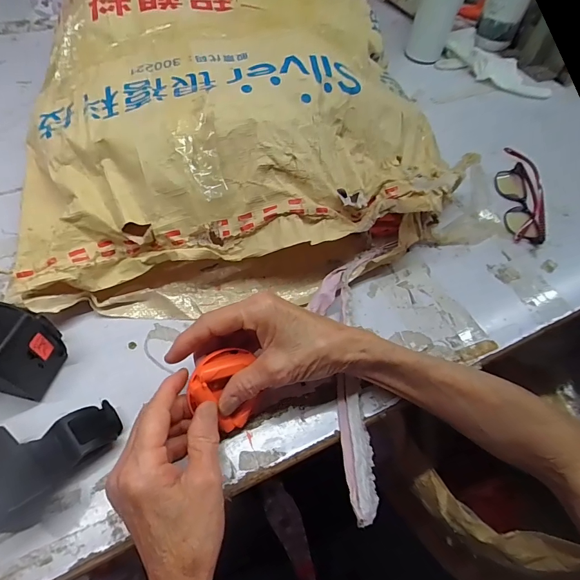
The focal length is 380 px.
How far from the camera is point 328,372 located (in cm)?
28.0

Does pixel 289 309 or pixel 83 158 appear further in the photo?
pixel 83 158

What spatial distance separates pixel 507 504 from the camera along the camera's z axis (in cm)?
86.3

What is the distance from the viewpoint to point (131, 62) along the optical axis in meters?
0.37

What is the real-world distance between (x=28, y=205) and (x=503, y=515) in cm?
111.0

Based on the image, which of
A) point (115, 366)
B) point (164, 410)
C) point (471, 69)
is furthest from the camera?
point (471, 69)

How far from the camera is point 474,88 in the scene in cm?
67.2

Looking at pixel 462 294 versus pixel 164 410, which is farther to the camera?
pixel 462 294

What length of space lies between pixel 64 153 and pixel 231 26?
0.722 feet

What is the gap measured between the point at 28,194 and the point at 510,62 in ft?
2.65

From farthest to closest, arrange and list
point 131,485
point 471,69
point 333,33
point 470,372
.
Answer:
point 471,69 → point 333,33 → point 470,372 → point 131,485

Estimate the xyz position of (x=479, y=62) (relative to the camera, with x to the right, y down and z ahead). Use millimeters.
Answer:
(343, -413, 685)

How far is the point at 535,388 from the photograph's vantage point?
0.63 m

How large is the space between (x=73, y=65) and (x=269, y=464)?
1.427ft

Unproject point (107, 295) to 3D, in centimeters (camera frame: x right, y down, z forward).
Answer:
(-17.1, 0.5, 35.6)

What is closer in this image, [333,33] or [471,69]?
[333,33]

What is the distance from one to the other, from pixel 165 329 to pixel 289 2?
18.10 inches

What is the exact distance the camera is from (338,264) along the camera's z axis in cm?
40.8

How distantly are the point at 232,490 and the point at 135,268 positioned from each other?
0.684 feet

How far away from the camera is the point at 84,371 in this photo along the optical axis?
12.99 inches

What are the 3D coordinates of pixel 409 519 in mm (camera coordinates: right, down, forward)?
(243, 466, 767)

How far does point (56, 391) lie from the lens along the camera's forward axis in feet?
1.04

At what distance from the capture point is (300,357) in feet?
0.88
